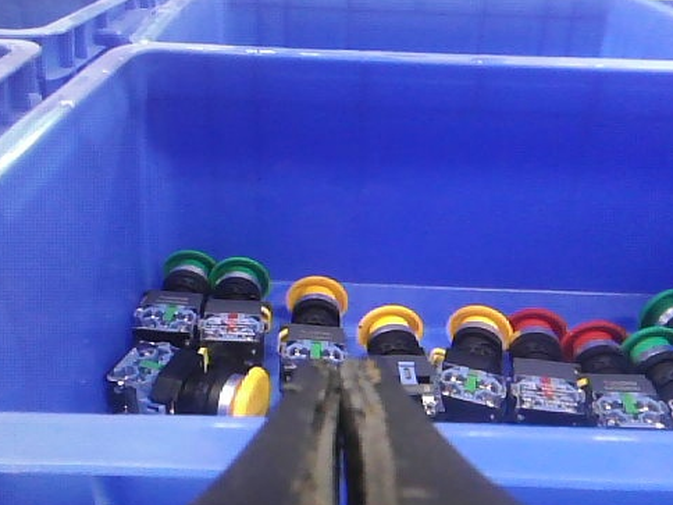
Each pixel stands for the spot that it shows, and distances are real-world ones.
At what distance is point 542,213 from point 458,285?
0.07 metres

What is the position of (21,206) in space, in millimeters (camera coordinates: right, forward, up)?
(-115, 253, 17)

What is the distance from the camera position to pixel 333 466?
9.1 cm

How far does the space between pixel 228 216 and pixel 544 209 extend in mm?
205

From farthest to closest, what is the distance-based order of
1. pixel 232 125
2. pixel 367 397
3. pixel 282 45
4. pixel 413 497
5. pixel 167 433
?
pixel 282 45
pixel 232 125
pixel 167 433
pixel 367 397
pixel 413 497

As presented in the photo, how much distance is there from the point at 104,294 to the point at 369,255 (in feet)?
0.60

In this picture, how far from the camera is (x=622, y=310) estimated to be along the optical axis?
46.3 centimetres

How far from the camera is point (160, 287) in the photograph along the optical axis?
1.385 ft

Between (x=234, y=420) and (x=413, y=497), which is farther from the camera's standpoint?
(x=234, y=420)

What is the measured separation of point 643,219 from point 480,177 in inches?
4.50

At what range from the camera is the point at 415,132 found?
1.368 feet

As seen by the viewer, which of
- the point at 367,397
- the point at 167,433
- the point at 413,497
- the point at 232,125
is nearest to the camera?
the point at 413,497

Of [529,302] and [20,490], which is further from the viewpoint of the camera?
[529,302]

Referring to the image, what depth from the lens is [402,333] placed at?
375mm

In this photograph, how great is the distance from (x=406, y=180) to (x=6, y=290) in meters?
0.26

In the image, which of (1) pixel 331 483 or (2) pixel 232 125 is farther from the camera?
(2) pixel 232 125

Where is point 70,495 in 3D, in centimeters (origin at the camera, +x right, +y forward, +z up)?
(-5.7, 14.8, -5.2)

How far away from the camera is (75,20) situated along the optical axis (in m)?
0.46

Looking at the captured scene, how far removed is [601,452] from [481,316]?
260mm

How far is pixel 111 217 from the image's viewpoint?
1.156 ft

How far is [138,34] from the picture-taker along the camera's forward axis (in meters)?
0.44

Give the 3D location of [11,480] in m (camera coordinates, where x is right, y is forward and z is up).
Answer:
(-0.067, 0.144, -0.047)

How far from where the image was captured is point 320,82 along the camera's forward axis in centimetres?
40.0
